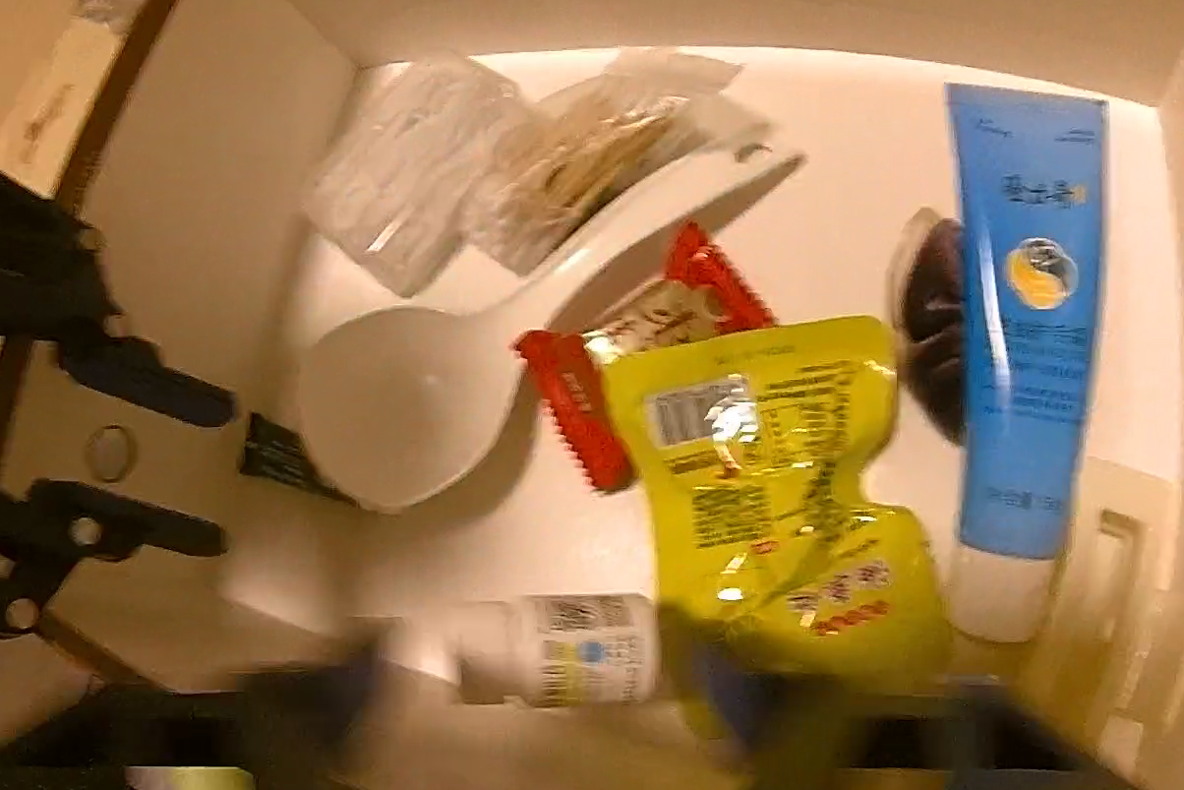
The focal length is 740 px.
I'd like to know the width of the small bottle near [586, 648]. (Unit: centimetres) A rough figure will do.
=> About 2 cm.
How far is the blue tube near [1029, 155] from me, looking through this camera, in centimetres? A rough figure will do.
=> Somewhere near 14 cm.
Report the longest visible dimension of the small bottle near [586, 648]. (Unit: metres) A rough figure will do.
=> That's around 0.04 m.
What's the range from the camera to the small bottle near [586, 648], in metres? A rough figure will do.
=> Somewhere near 0.14 m.
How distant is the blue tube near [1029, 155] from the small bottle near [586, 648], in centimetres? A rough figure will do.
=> About 16 cm.
